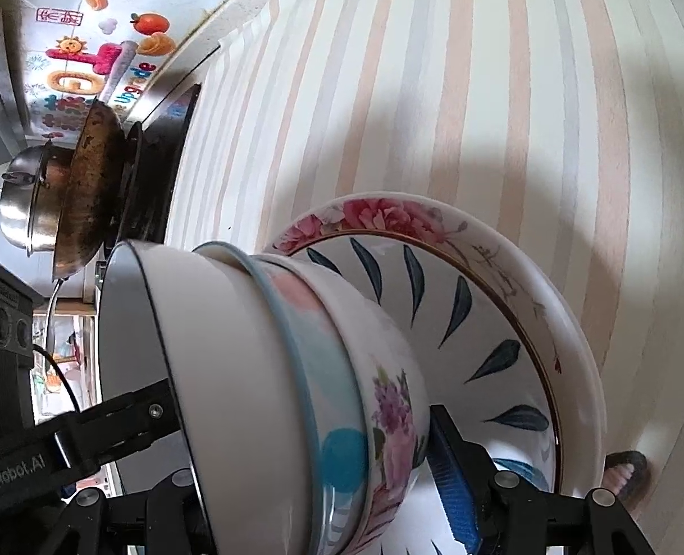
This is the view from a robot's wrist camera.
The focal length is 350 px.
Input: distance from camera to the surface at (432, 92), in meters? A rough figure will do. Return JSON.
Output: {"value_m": 0.17}
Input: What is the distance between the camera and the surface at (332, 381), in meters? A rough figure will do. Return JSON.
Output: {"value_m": 0.08}
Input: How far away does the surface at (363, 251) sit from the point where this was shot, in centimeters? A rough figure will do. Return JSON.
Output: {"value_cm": 14}
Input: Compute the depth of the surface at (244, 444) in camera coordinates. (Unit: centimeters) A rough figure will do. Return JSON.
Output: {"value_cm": 6}
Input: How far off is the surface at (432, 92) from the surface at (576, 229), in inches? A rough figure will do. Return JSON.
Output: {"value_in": 4}
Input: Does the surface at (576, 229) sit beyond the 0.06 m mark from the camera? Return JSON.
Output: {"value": true}
